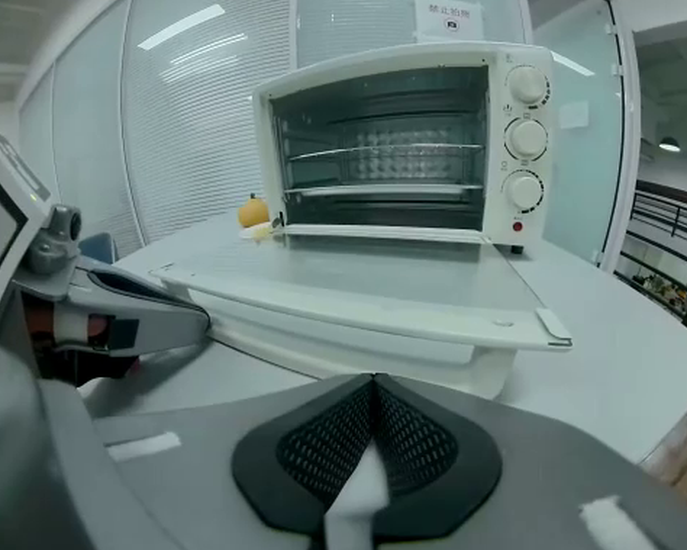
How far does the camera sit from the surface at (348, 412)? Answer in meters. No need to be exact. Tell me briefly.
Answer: 0.09 m.
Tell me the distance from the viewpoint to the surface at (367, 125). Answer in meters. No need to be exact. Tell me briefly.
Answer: Around 0.43 m.
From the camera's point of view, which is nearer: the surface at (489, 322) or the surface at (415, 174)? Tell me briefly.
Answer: Closer: the surface at (489, 322)
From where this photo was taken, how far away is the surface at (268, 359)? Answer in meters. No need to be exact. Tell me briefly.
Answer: About 0.15 m.
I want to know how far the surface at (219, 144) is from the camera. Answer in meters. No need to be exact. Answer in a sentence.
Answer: Its depth is about 0.86 m.
